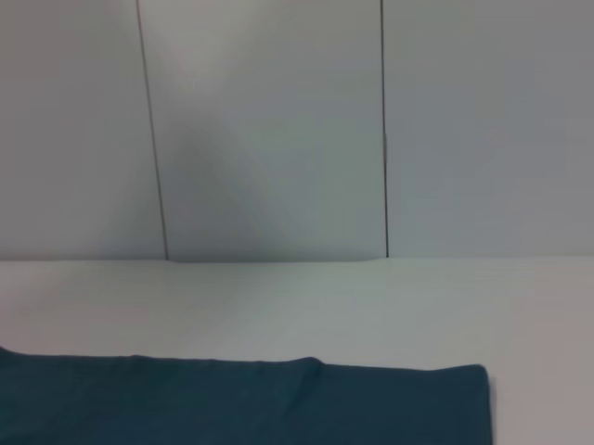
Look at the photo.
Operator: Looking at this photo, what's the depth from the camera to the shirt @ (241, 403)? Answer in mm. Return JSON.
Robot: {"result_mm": 490}
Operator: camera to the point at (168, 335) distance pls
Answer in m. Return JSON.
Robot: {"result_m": 0.662}
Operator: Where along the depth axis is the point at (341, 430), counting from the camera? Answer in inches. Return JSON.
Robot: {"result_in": 17.3}
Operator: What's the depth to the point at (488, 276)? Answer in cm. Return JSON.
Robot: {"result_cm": 79.7}
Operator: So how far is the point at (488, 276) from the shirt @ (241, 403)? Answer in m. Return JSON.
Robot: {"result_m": 0.448}
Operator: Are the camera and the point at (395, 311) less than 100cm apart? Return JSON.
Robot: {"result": true}
